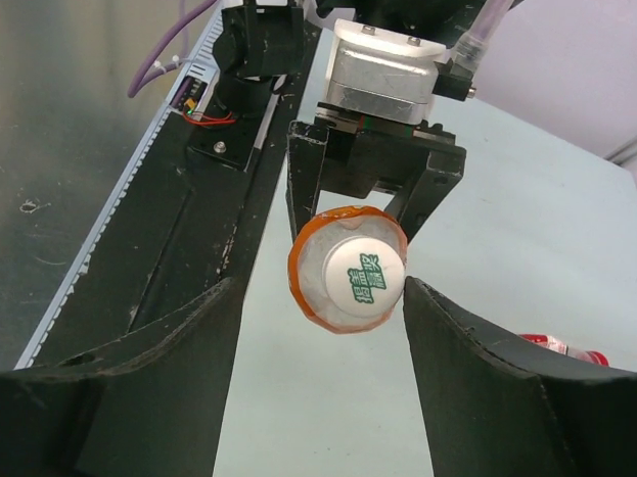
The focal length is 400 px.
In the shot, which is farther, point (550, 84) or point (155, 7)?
point (550, 84)

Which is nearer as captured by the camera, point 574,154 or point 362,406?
point 362,406

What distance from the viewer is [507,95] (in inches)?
31.50

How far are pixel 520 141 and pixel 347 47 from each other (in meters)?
0.698

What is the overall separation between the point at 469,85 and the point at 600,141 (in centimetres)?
89.1

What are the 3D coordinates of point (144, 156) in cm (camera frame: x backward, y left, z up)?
(-44.9, 19.5, 9.2)

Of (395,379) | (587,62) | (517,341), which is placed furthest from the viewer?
(587,62)

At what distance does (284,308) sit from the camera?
0.427 meters

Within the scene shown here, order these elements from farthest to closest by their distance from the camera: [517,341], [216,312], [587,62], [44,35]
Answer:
[587,62] > [44,35] > [216,312] > [517,341]

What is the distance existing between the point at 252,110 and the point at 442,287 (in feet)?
1.090

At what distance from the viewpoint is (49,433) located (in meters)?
0.052

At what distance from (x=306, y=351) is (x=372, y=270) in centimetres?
28.4

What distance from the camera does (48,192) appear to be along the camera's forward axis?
1.295ft

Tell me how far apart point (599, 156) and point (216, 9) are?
853 mm

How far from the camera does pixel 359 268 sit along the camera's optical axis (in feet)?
0.495

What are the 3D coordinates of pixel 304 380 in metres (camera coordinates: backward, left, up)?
(-0.397, 0.014, -0.142)

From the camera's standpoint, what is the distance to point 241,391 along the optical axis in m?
0.374

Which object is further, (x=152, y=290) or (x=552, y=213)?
(x=552, y=213)

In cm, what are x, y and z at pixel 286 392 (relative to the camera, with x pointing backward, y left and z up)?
(-38.7, 3.1, -15.0)

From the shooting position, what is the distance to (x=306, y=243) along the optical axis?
7.42 inches

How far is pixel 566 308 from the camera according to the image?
0.573 metres

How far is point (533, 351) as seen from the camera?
0.260 ft

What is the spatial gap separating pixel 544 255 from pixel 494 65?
1.260ft
